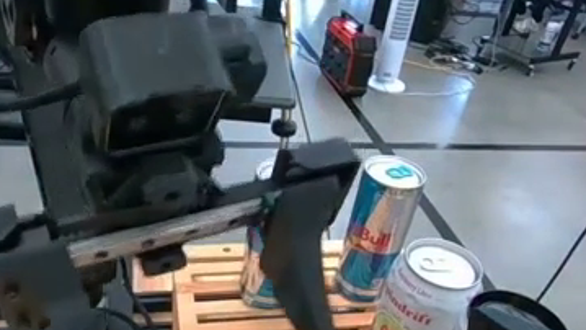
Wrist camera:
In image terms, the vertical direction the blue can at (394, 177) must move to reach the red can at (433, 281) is down.
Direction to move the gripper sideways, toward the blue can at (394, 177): right.
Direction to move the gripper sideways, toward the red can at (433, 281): right.
